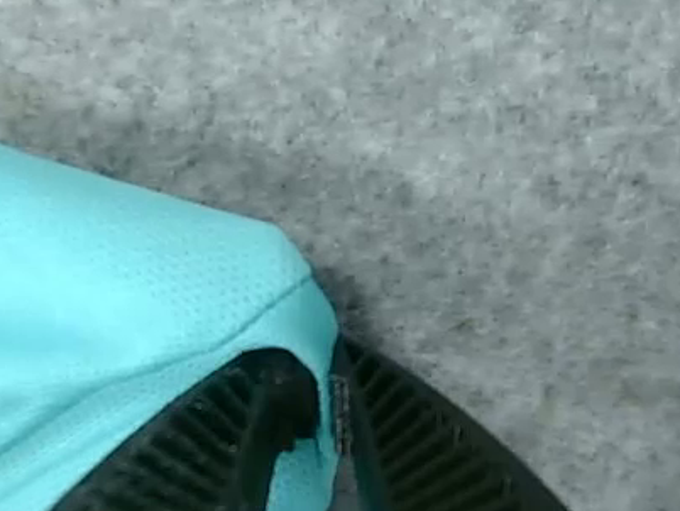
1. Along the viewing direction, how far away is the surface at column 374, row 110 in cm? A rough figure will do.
13
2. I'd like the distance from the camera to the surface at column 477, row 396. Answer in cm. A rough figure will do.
14
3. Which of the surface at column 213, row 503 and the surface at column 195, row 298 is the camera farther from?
surface at column 195, row 298
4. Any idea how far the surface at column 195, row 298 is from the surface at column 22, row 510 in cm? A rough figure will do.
5
